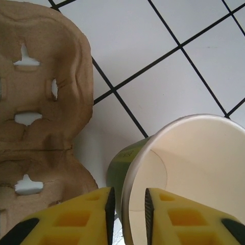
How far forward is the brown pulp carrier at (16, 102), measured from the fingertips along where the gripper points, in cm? about 9.5 cm
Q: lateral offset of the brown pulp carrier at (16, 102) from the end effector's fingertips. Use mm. left: 98 mm
